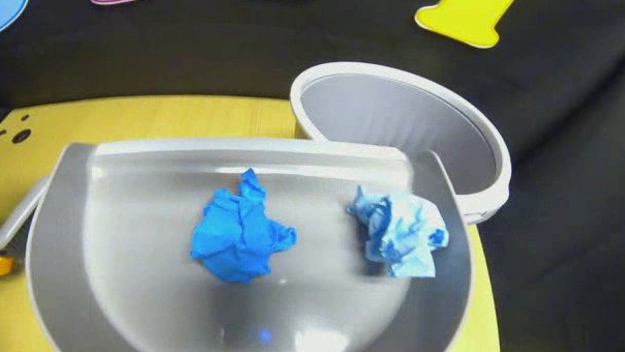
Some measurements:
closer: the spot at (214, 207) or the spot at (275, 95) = The spot at (214, 207).
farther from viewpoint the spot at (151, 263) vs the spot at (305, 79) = The spot at (305, 79).
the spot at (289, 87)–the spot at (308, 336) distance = 61 centimetres.
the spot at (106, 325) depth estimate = 11 centimetres.
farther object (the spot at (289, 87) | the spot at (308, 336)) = The spot at (289, 87).
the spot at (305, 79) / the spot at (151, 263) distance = 24 centimetres.
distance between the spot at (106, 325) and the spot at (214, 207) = 8 centimetres.
